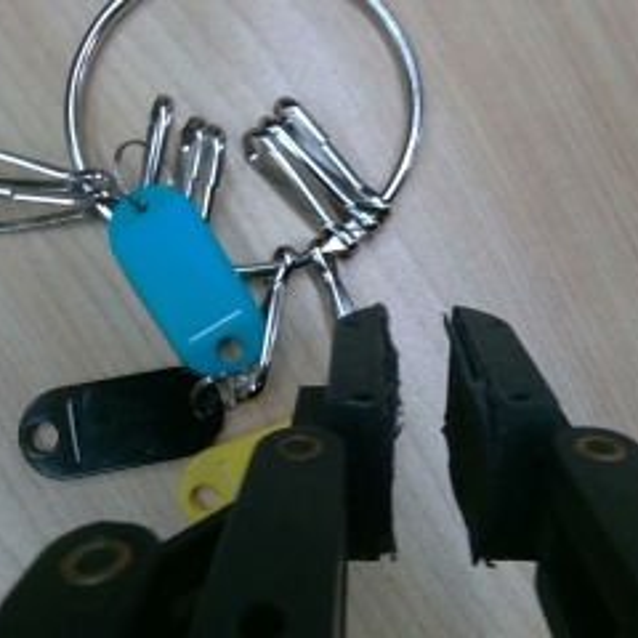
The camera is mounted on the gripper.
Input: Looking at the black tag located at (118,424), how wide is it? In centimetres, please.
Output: 2.1 centimetres.
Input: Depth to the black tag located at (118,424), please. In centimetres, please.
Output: 13.5 centimetres.
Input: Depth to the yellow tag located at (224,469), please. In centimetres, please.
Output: 13.3 centimetres.
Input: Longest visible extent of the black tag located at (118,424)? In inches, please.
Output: 1.9 inches.
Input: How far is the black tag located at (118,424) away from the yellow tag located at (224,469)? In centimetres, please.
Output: 2.7 centimetres.
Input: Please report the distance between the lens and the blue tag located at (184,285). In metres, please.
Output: 0.132 metres.
